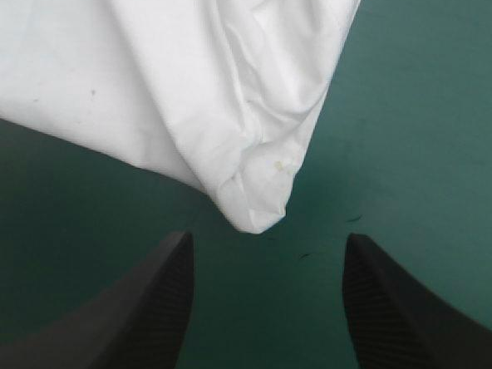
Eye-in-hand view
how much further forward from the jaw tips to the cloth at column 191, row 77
approximately 9.8 cm

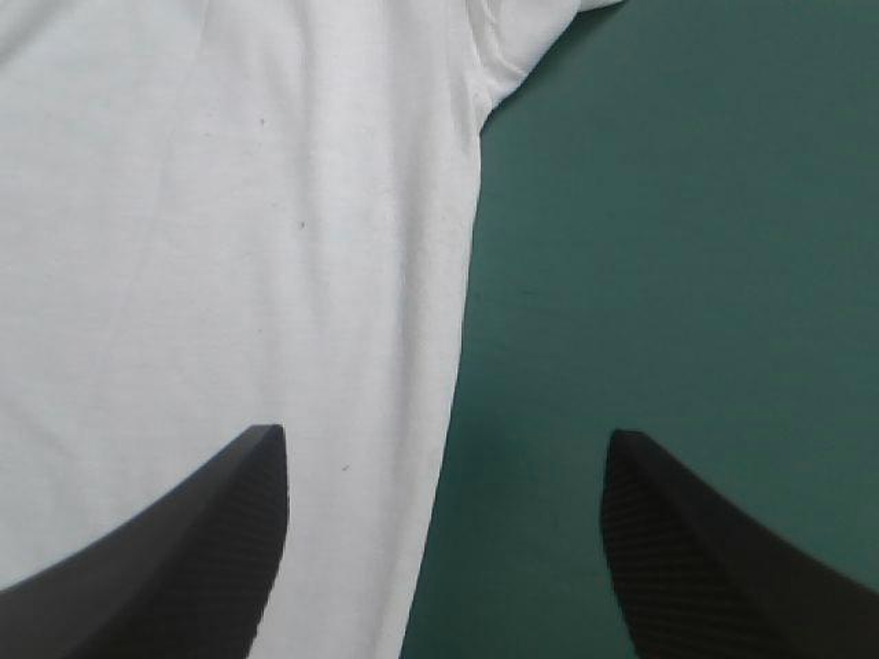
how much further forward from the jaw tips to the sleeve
approximately 24.1 cm

